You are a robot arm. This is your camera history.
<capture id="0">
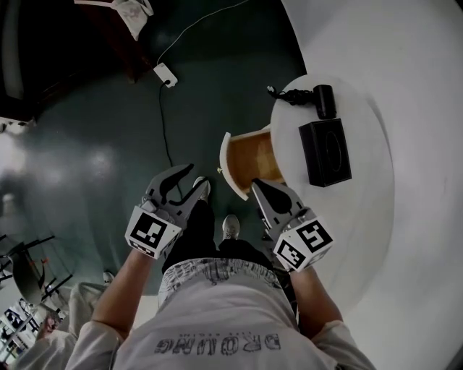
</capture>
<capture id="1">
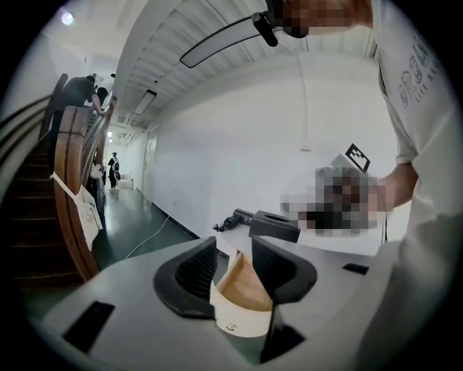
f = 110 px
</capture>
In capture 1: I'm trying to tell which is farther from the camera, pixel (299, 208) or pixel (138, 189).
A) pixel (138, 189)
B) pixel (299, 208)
A) pixel (138, 189)
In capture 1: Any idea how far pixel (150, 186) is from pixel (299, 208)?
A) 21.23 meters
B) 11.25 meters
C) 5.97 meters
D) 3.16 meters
D) 3.16 meters
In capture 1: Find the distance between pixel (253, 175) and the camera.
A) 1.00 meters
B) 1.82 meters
A) 1.00 meters
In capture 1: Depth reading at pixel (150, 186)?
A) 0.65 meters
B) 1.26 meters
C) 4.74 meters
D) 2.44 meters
D) 2.44 meters
